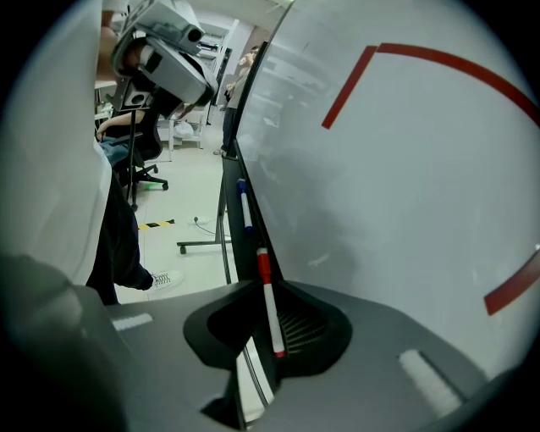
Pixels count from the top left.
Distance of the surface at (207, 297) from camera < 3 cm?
No.
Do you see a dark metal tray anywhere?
Yes.
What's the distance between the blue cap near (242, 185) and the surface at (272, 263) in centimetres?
13.9
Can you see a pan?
No.
